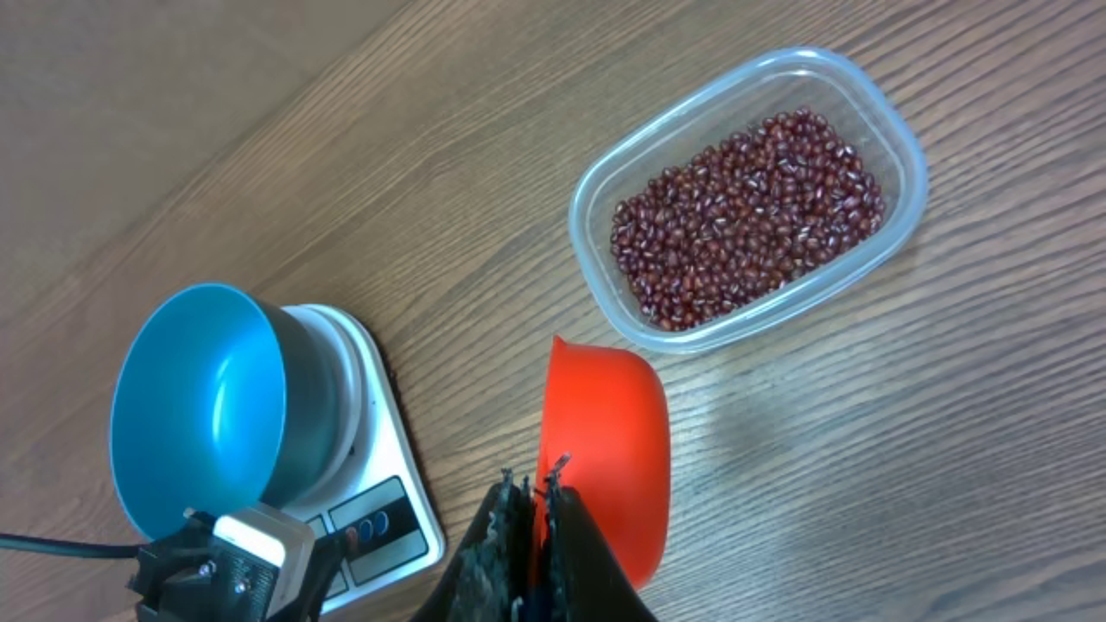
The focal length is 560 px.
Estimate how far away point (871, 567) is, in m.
0.280
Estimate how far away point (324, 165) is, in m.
0.492
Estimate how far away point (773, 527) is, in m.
0.301
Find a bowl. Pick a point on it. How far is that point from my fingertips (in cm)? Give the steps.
Where the fingertips would meet: pixel (547, 514), depth ~ 9.5 cm
Bowl: pixel (797, 76), depth ~ 27.5 cm
Forward = object depth - fingertip depth = 27.5 - 9.5 = 18.0 cm
Right of the fingertips ~ 12.3 cm
Down from the fingertips ~ -14.9 cm
Total distance = sqrt(forward**2 + right**2 + down**2) = sqrt(18.0**2 + 12.3**2 + (-14.9)**2) = 26.4 cm
